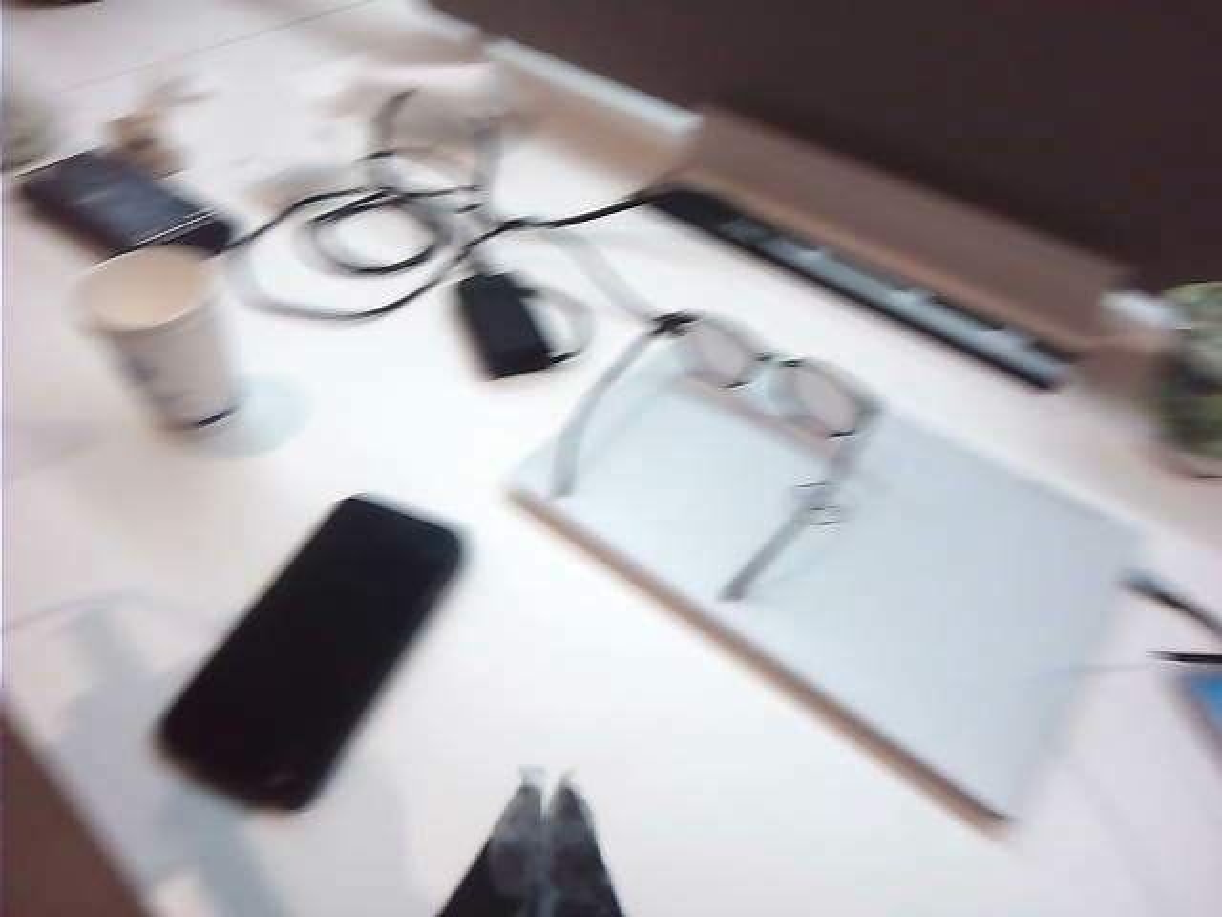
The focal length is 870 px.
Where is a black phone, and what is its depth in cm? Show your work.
Location: (260, 725)
Edges: (219, 788), (394, 508)
Span in pixels = √((394 - 219)² + (788 - 508)²) = 330 px
Real span ≈ 16.0 cm
Distance from the camera = focal length · real span / span in pixels = 870 · 16.0 / 330 = 42.2 cm
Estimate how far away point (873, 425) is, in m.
0.54
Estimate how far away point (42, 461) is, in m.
0.51
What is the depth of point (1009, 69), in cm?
60.5
